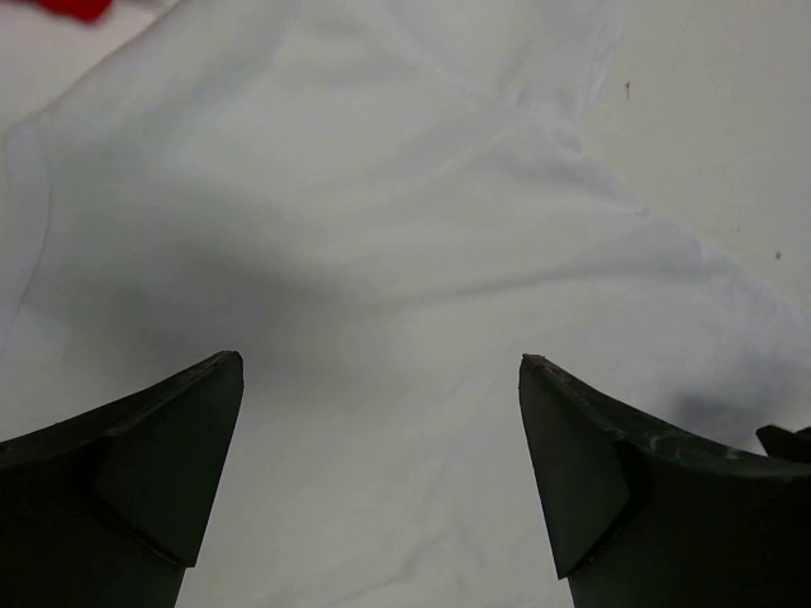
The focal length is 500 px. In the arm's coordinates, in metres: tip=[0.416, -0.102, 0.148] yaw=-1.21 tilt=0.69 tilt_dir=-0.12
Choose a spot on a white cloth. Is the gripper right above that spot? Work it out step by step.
White cloth: at (347, 193)
Going straight down, the gripper lands at: (298, 274)
Gap right in the image ≈ 0.028 m
Gap up in the image ≈ 0.043 m
Image right, in the arm's axes = (cos(yaw), sin(yaw)) = (cos(-1.21), sin(-1.21)) = (0.353, -0.936)
Image up, in the arm's axes = (-sin(yaw), cos(yaw)) = (0.936, 0.353)
Move = gap right · image right + gap up · image up = 0.028 · (0.353, -0.936) + 0.043 · (0.936, 0.353) = (0.050, -0.011) m
New position = tip + move = (0.416, -0.102) + (0.050, -0.011) = (0.466, -0.113) m
Distance to move = √(0.050² + (-0.011)²) = 0.051 m
Lined up (within 0.02 m)? 0.051 ≥ 0.02, so no
